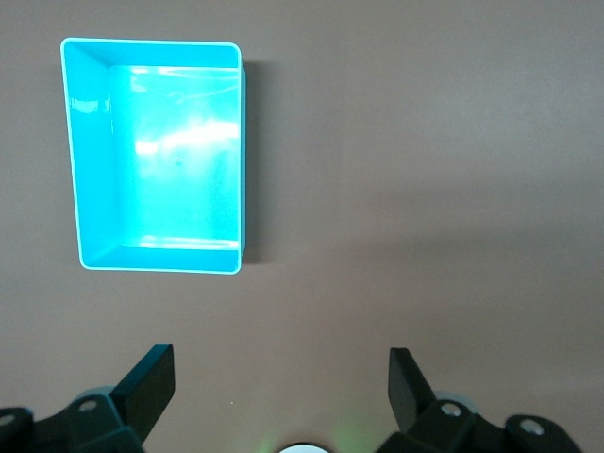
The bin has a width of 25.0 centimetres.
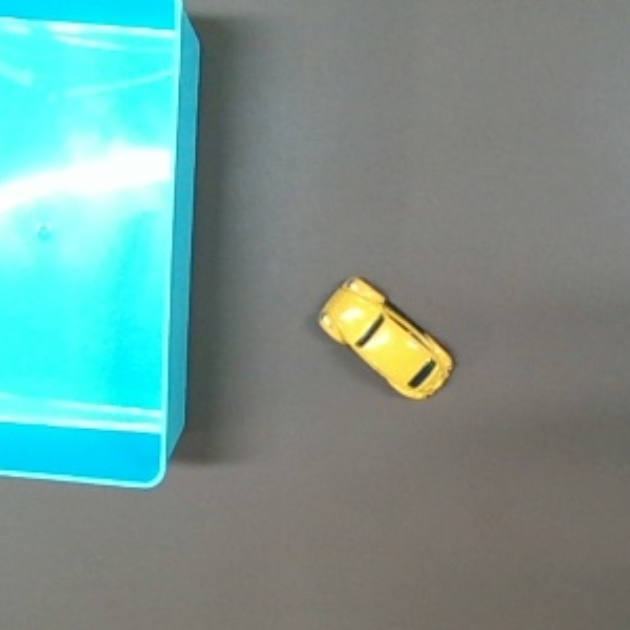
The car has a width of 4.3 centimetres.
